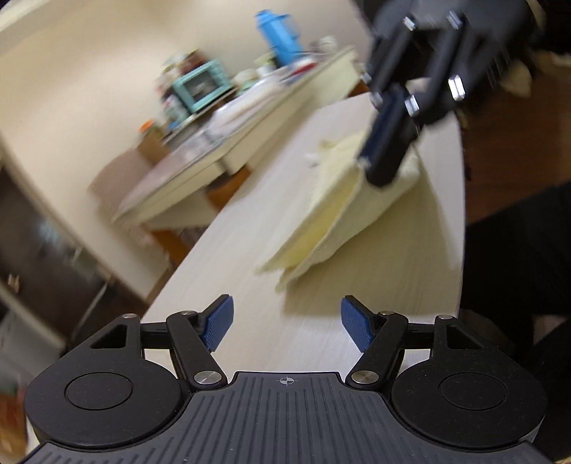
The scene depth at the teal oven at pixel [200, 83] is 169.9 cm.
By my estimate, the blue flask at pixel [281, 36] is 100.8 cm from the camera.
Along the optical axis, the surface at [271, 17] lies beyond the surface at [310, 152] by 52.0 cm.
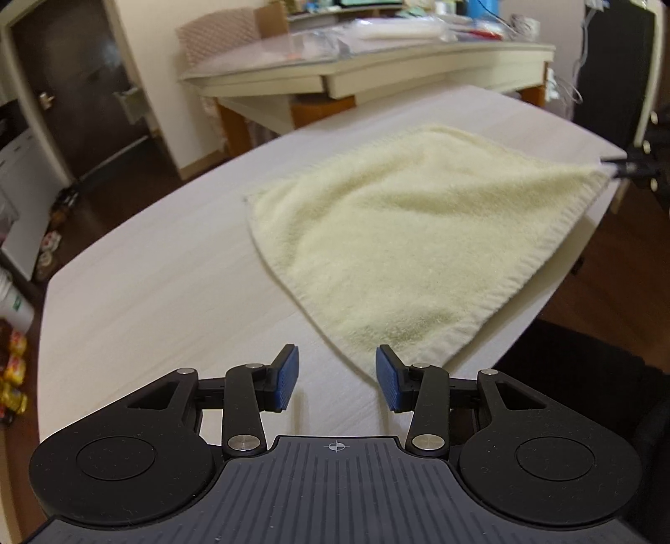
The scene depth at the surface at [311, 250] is 25.3 cm.
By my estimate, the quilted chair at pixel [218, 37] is 119.3 cm from the camera.
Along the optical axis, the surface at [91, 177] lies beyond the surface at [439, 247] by 199.9 cm.
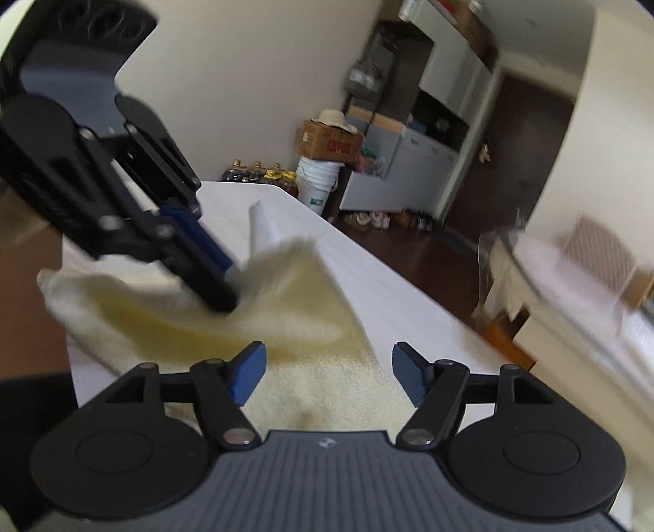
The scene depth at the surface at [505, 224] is 275.7 cm.
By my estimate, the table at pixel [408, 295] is 37.0 cm from the camera.
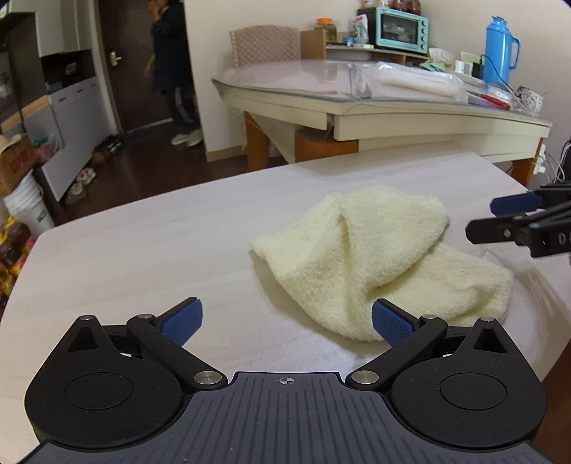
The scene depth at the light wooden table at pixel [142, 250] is 25.9 cm.
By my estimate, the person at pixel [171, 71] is 163.4 cm from the camera.
